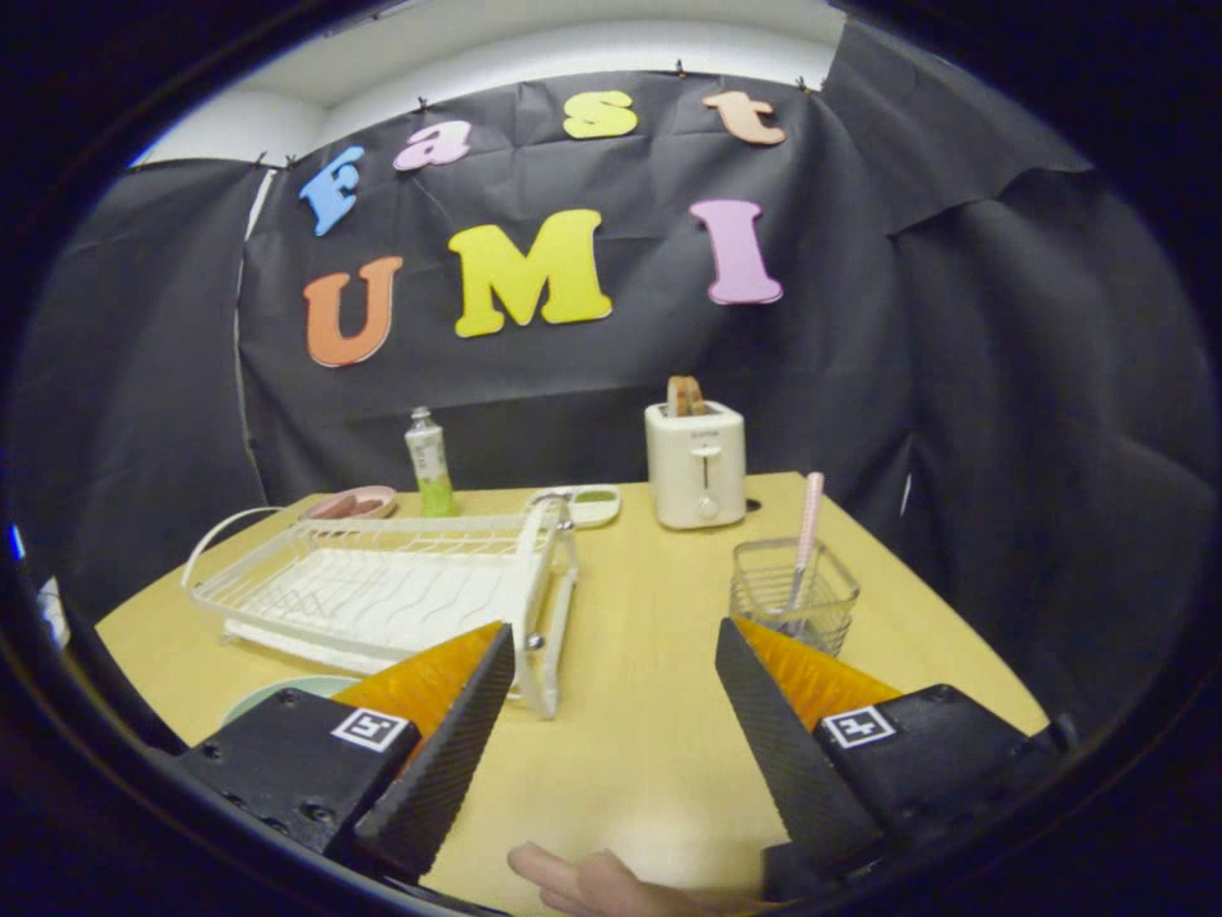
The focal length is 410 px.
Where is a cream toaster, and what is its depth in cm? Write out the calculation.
Location: (695, 461)
Edge pixels: (648, 467), (743, 461)
Size in pixels = √((743 − 648)² + (467 − 461)²) = 95 px
Physical size ≈ 13.3 cm
Depth = focal length × physical size ÷ size in pixels = 410 × 13.3 ÷ 95 = 57.4 cm
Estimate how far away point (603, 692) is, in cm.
27.1
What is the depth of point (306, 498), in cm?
86.2
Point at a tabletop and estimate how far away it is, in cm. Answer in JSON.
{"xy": [633, 752], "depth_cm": 20.2}
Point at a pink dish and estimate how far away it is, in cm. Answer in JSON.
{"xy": [353, 503], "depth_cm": 72.4}
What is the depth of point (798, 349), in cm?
80.2
